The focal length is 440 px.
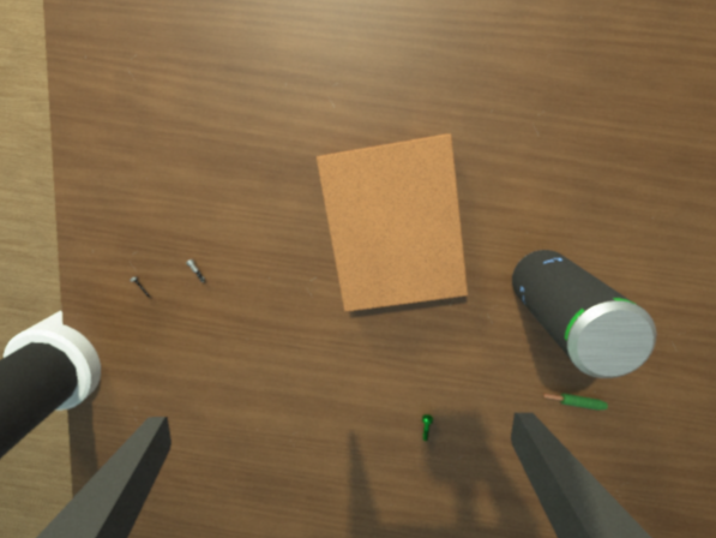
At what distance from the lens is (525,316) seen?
418mm

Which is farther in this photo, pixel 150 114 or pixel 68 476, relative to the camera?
pixel 68 476

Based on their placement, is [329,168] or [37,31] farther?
[37,31]

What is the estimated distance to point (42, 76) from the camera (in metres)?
1.142

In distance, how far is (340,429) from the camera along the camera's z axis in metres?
0.464

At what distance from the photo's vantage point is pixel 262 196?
397 mm

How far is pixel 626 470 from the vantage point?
46.1 centimetres

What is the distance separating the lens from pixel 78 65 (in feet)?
1.220

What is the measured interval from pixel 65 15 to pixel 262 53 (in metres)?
0.166

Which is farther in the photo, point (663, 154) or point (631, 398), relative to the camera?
point (631, 398)

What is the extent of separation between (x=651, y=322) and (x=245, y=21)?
36.6 centimetres

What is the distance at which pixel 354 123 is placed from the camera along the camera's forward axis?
1.230 ft

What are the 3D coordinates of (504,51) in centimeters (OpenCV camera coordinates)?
(11.6, -17.3, 35.4)

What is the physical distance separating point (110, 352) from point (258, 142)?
0.265 m

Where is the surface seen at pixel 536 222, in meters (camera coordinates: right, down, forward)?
(0.157, -0.041, 0.392)

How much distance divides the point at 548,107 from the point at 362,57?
0.157 metres

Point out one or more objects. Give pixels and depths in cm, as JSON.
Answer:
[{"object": "plug", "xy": [579, 401], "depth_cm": 43.0}, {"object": "bolt", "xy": [196, 269], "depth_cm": 41.4}, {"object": "can", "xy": [584, 315], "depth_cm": 27.7}, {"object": "box", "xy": [395, 222], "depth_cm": 37.0}]

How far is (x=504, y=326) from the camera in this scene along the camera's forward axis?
0.422 metres
